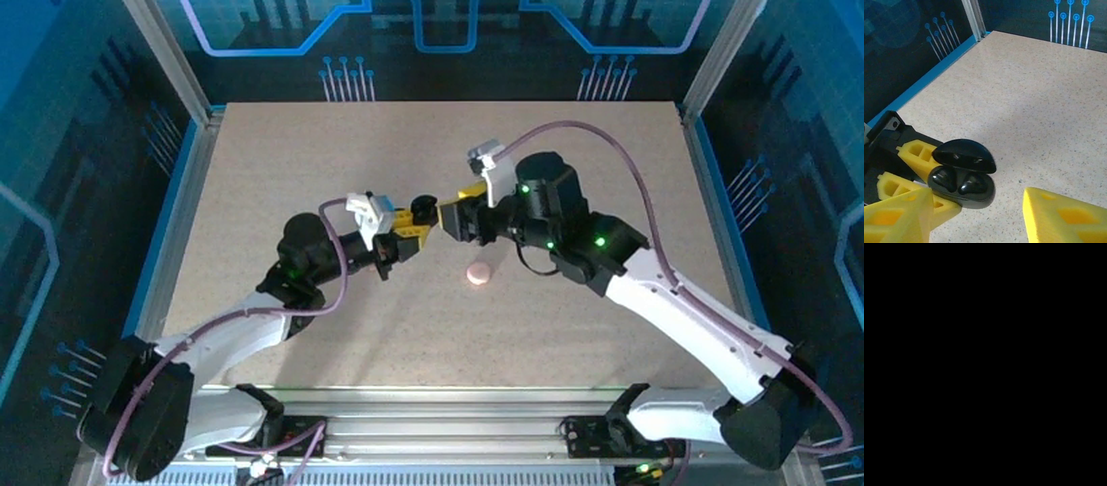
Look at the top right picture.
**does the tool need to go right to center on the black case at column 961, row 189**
no

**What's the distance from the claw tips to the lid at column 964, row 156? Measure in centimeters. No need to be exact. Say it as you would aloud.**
four centimetres

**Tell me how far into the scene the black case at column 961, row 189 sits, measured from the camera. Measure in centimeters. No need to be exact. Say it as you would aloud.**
thirteen centimetres

